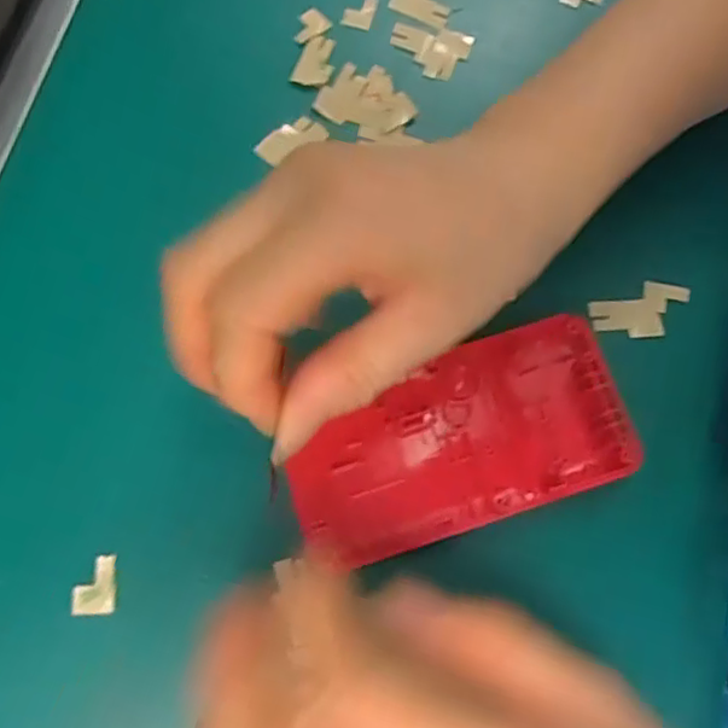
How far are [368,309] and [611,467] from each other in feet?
0.398

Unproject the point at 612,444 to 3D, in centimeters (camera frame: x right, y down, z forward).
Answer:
(8.9, 2.8, 26.7)

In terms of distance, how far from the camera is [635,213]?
0.287 metres

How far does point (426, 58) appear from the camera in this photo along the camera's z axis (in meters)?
0.316

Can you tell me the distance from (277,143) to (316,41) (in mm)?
56

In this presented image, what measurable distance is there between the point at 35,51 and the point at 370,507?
0.240 metres

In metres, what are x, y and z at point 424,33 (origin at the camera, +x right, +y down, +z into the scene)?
(0.027, -0.149, 0.320)

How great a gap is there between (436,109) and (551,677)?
8.81 inches

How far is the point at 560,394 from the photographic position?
0.276 metres

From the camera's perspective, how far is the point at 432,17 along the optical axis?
32.2 centimetres

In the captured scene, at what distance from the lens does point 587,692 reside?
17.9 centimetres

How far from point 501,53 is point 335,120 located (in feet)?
0.268

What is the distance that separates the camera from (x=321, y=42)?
315 millimetres

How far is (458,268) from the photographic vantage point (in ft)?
0.618

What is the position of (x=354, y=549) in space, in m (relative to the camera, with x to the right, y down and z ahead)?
(-0.003, 0.062, 0.256)

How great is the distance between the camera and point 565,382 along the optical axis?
0.906ft

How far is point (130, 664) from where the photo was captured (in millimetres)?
289
